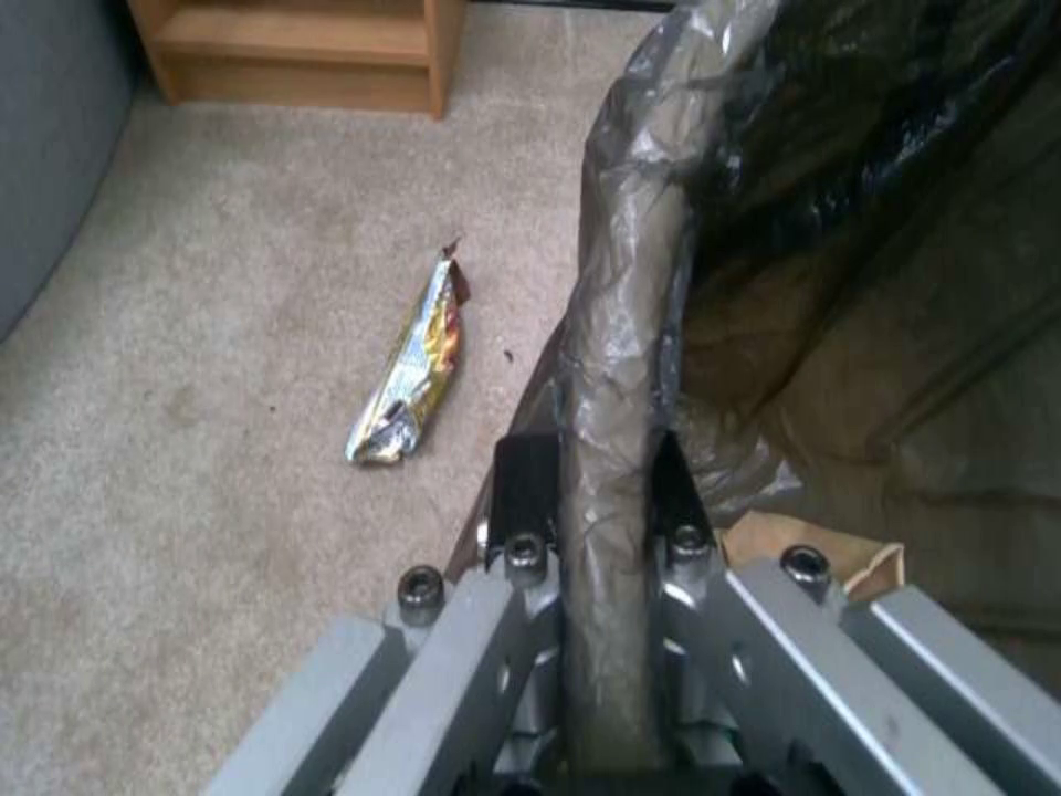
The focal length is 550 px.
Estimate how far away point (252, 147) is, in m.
0.701
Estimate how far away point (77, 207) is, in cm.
60.4
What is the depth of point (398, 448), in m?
0.464
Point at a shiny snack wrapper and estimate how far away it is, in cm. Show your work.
Position in the image: (388, 429)
Edge pixels: (372, 462), (464, 278)
Size in pixels = √((464 − 372)² + (462 − 278)²) = 206 px
True size ≈ 18.4 cm
Depth = focal length × true size ÷ size in pixels = 550 × 18.4 ÷ 206 = 49.1 cm
